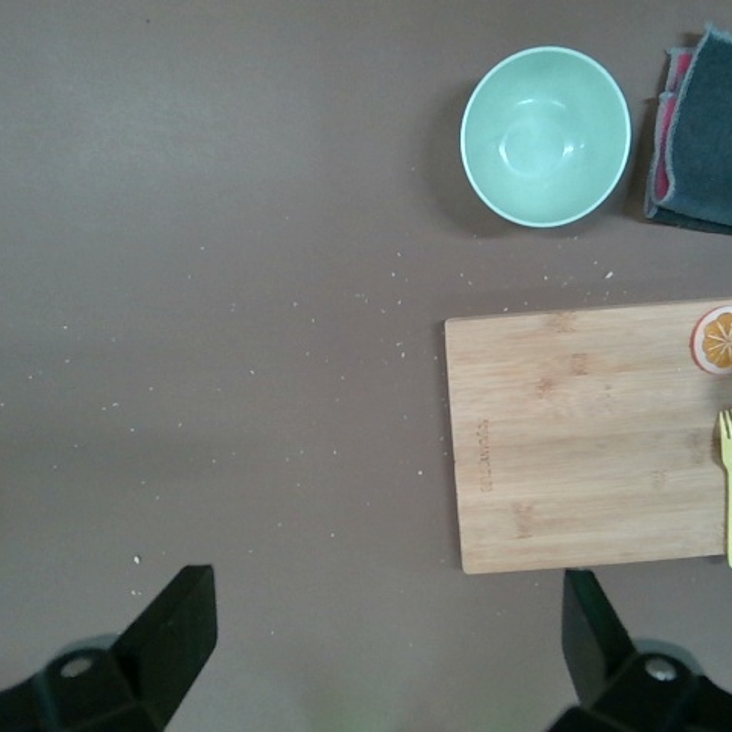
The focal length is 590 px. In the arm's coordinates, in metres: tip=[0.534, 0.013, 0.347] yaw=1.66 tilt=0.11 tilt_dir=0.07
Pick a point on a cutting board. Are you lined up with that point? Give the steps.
Cutting board: at (627, 426)
Spot straight below the gripper: (417, 345)
Offset right in the image ≈ 0.180 m
Offset up in the image ≈ -0.069 m
Image right, in the arm's axes = (cos(yaw), sin(yaw)) = (cos(1.66), sin(1.66)) = (-0.089, 0.996)
Image up, in the arm's axes = (-sin(yaw), cos(yaw)) = (-0.996, -0.089)
Move = offset right × image right + offset up × image up = 0.180 × (-0.089, 0.996) + (-0.069) × (-0.996, -0.089) = (0.053, 0.185) m
Goal = tip + move = (0.534, 0.013) + (0.053, 0.185) = (0.587, 0.198) m
Length of the move = √(0.053² + 0.185²) = 0.192 m
Lined up (within 0.02 m)? 0.192 ≥ 0.02, so no
